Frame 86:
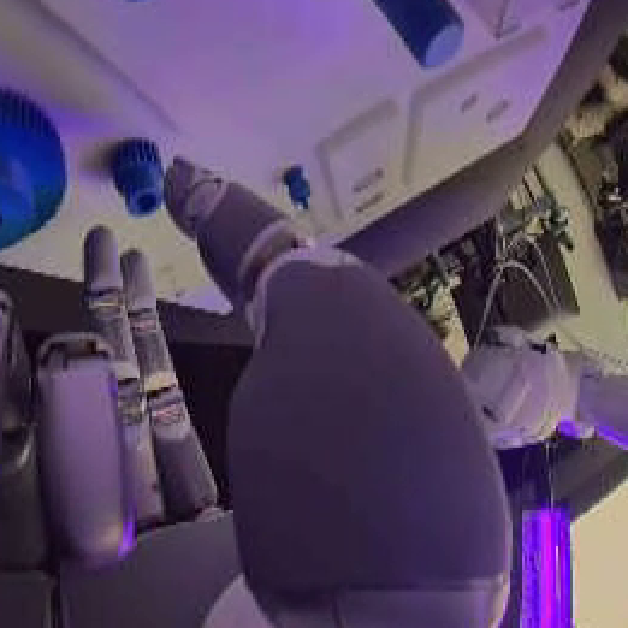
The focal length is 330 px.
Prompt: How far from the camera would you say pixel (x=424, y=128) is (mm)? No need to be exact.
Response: 209

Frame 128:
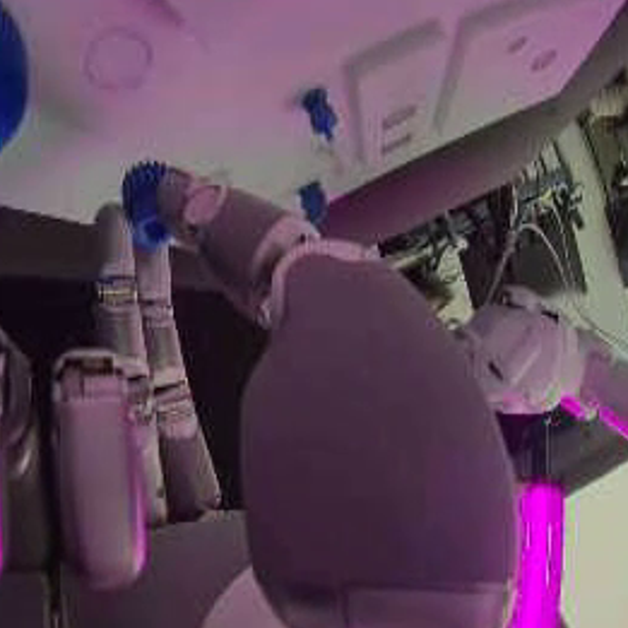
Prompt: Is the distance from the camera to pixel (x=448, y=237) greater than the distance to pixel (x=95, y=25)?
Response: Yes.

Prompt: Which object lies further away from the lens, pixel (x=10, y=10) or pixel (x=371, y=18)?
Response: pixel (x=371, y=18)

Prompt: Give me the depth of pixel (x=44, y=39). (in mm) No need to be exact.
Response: 59

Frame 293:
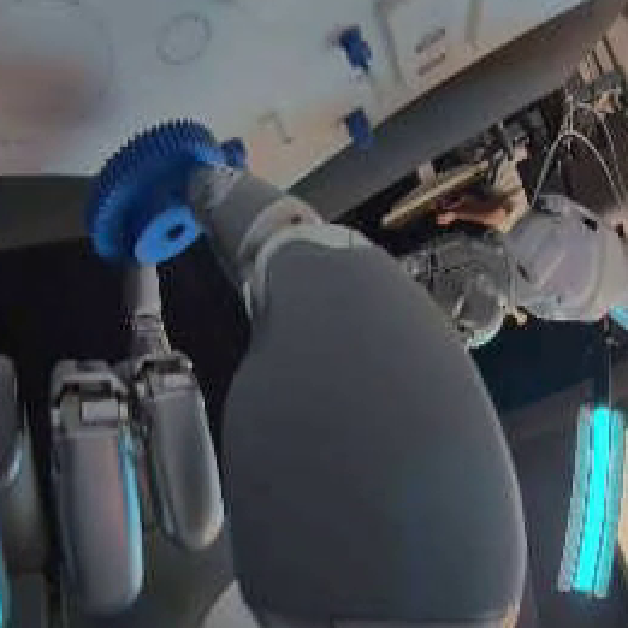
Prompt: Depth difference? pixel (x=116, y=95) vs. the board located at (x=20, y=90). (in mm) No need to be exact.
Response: 38

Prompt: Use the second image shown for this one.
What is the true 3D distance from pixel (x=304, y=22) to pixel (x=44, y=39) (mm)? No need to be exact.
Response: 92

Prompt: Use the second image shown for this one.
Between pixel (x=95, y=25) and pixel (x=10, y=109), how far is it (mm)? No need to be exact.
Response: 33

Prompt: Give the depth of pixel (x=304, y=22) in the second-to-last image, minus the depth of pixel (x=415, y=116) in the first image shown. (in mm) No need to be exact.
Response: -86

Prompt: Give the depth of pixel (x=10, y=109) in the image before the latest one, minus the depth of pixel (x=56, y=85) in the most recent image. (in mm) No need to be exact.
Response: -28

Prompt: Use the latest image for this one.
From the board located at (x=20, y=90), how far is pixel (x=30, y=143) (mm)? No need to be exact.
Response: 30

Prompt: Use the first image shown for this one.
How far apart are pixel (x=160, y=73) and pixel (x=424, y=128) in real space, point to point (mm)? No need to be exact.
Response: 178

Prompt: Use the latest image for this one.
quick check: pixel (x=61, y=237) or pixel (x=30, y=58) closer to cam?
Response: pixel (x=30, y=58)

